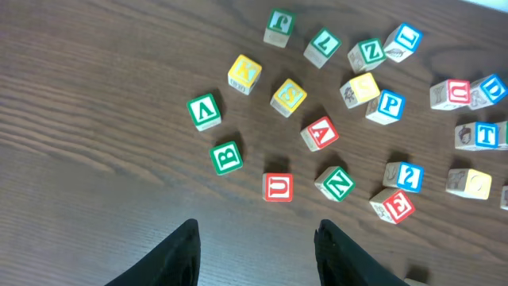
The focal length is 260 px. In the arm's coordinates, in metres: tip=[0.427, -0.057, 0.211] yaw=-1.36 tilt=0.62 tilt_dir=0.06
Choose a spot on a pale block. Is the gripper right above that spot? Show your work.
Pale block: at (468, 182)
Going straight down, the gripper lands at: (235, 199)
Error right in the picture ~ 0.276 m
Error up in the picture ~ 0.022 m
Picture right, in the arm's axes = (cos(yaw), sin(yaw)) = (cos(-1.36), sin(-1.36)) = (0.209, -0.978)
Picture up, in the arm's axes = (-sin(yaw), cos(yaw)) = (0.978, 0.209)
Move = error right * picture right + error up * picture up = 0.276 * (0.209, -0.978) + 0.022 * (0.978, 0.209) = (0.079, -0.265) m
New position = tip + move = (0.427, -0.057) + (0.079, -0.265) = (0.506, -0.322) m
Distance to move = sqrt(0.079**2 + (-0.265)**2) = 0.277 m
Lined up (within 0.02 m)? 0.277 >= 0.02, so no
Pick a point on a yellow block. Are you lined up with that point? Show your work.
Yellow block: at (363, 86)
Going straight down, the gripper lands at: (235, 199)
Error right in the picture ~ 0.149 m
Error up in the picture ~ 0.135 m
Picture right, in the arm's axes = (cos(yaw), sin(yaw)) = (cos(-1.36), sin(-1.36)) = (0.209, -0.978)
Picture up, in the arm's axes = (-sin(yaw), cos(yaw)) = (0.978, 0.209)
Move = error right * picture right + error up * picture up = 0.149 * (0.209, -0.978) + 0.135 * (0.978, 0.209) = (0.163, -0.118) m
New position = tip + move = (0.427, -0.057) + (0.163, -0.118) = (0.590, -0.175) m
Distance to move = sqrt(0.163**2 + (-0.118)**2) = 0.201 m
Lined up (within 0.02 m)? 0.201 >= 0.02, so no
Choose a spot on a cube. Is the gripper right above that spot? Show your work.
Cube: at (244, 74)
Going straight down, the gripper lands at: (235, 199)
Error right in the picture ~ 0.006 m
Error up in the picture ~ 0.144 m
Picture right, in the arm's axes = (cos(yaw), sin(yaw)) = (cos(-1.36), sin(-1.36)) = (0.209, -0.978)
Picture up, in the arm's axes = (-sin(yaw), cos(yaw)) = (0.978, 0.209)
Move = error right * picture right + error up * picture up = 0.006 * (0.209, -0.978) + 0.144 * (0.978, 0.209) = (0.142, 0.024) m
New position = tip + move = (0.427, -0.057) + (0.142, 0.024) = (0.569, -0.033) m
Distance to move = sqrt(0.142**2 + 0.024**2) = 0.144 m
Lined up (within 0.02 m)? 0.144 >= 0.02, so no
